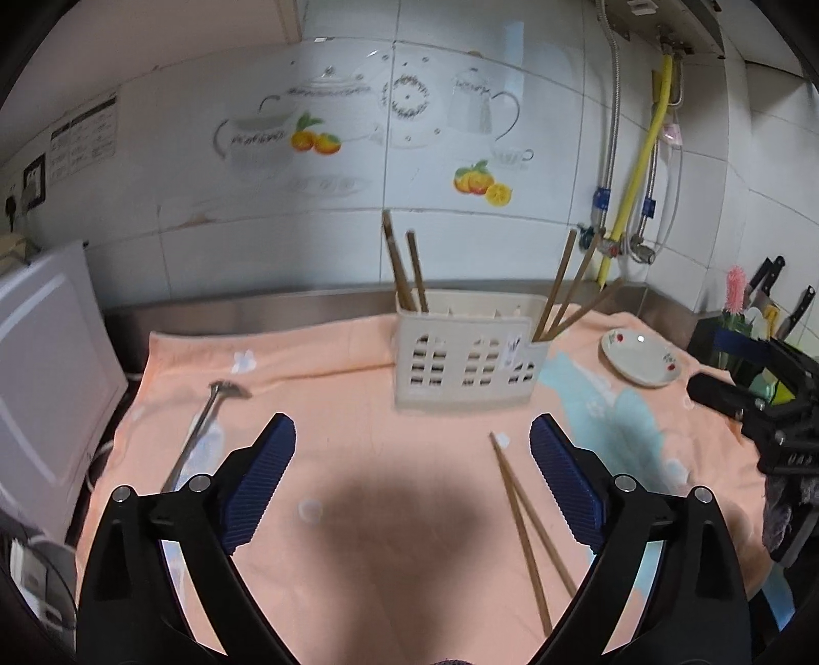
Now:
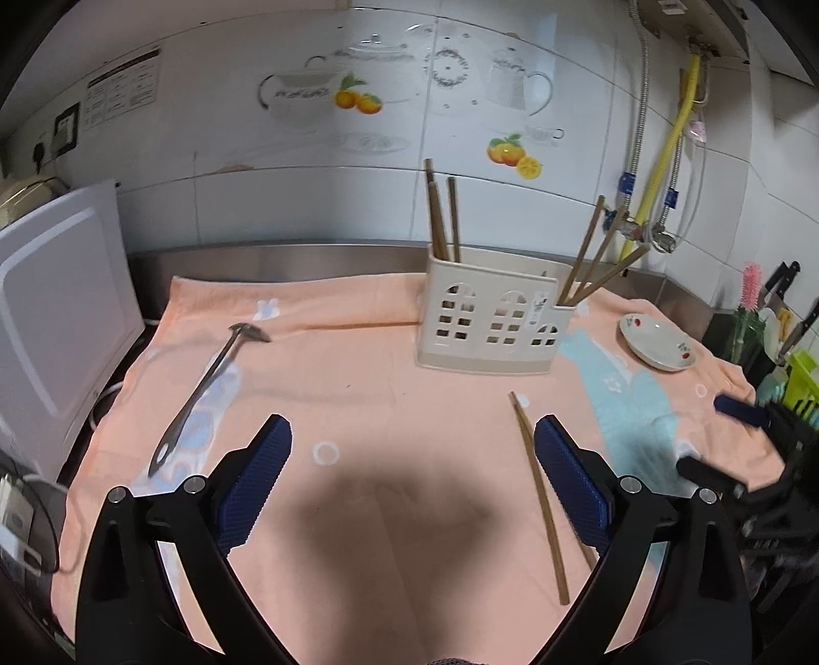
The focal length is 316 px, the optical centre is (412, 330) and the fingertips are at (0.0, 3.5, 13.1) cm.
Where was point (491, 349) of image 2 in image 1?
[467, 391]
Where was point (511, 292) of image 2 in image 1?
[483, 337]
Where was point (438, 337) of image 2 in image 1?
[412, 385]
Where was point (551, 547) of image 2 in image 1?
[533, 584]
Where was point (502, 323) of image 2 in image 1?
[476, 366]
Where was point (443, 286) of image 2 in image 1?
[413, 337]
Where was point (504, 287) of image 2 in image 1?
[475, 333]
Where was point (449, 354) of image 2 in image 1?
[425, 400]
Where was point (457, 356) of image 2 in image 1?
[433, 401]
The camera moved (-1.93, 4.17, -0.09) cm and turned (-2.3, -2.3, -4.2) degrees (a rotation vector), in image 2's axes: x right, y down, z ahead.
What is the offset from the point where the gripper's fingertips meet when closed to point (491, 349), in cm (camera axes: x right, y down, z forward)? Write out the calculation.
Match in image 1: (467, 391)
Lens distortion: small
Corrected for the turn = (467, 391) rotated by (2.3, 2.3, 4.2) degrees = (476, 383)
Shift in y = 383 - 349 = 34 px
Pixels from centre = 383 - 330 = 53 px
Depth = (focal length × move down - pixels from centre × move ahead) / shift = (316 × 4.17 - 53 × (-0.09)) / 34 = (1317.72 - (-4.77)) / 34 = 1322.49 / 34 = 38.9 cm
Right of the camera = (x - centre x) × depth / focal length = (491 - 412) × 38.9 / 316 = 9.7 cm
Down from the camera = (y - centre y) × depth / focal length = (349 - 330) × 38.9 / 316 = 2.3 cm
From the fingertips = (right, down, depth) - fingertips = (9.7, 2.3, 38.9) - (0.0, 3.5, 13.1) = (9.7, -1.2, 25.8) cm
If I closed now, would that point be between the fingertips? no
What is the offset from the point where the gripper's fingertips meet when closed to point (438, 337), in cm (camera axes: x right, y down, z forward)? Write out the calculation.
Match in image 1: (412, 385)
Lens distortion: small
Corrected for the turn = (412, 385) rotated by (2.3, 2.3, 4.2) degrees = (421, 372)
Shift in y = 372 - 337 = 35 px
Pixels from centre = 372 - 330 = 42 px
Depth = (focal length × move down - pixels from centre × move ahead) / shift = (316 × 4.17 - 42 × (-0.09)) / 35 = (1317.72 - (-3.78)) / 35 = 1321.5 / 35 = 37.8 cm
Right of the camera = (x - centre x) × depth / focal length = (438 - 412) × 37.8 / 316 = 3.1 cm
Down from the camera = (y - centre y) × depth / focal length = (337 - 330) × 37.8 / 316 = 0.8 cm
From the fingertips = (right, down, depth) - fingertips = (3.1, 0.8, 37.8) - (0.0, 3.5, 13.1) = (3.1, -2.7, 24.7) cm
If I closed now, would that point be between the fingertips? no
